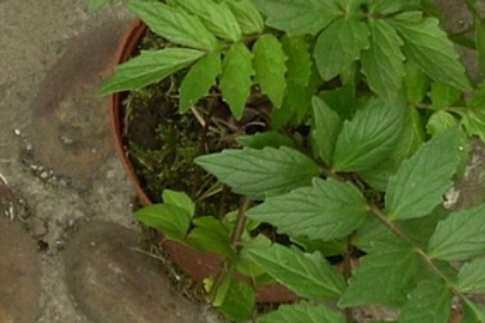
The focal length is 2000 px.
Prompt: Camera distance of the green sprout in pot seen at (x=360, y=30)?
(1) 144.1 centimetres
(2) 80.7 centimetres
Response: (2)

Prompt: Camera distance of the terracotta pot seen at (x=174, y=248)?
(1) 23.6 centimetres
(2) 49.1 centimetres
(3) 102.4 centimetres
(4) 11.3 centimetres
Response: (3)

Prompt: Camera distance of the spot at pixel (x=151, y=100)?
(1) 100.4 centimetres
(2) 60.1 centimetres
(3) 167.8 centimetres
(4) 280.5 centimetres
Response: (1)

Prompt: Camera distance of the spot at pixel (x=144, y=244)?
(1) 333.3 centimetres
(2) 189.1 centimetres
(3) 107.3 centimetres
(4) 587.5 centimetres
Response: (3)

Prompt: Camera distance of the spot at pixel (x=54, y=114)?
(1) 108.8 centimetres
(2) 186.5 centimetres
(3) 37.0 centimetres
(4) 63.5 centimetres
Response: (1)

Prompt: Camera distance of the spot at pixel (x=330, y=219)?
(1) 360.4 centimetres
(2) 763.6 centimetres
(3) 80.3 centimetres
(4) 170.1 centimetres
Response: (3)

